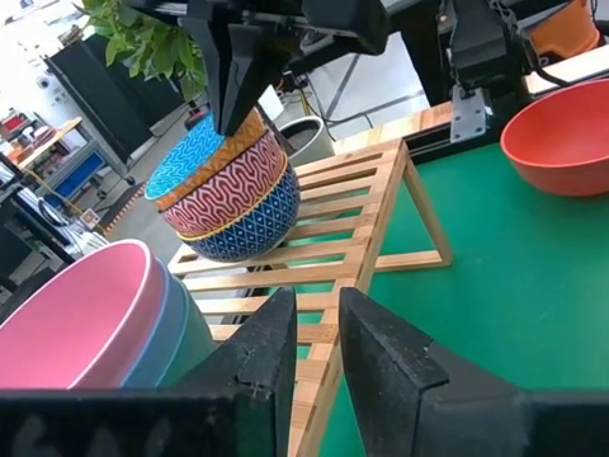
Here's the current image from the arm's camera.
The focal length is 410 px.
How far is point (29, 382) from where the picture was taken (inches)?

10.1 in

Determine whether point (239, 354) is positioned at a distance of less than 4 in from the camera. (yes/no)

Yes

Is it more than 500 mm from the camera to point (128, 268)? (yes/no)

No

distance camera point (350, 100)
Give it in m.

3.252 m

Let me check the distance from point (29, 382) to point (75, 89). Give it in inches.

217.9 in

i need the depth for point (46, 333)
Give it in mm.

274 mm

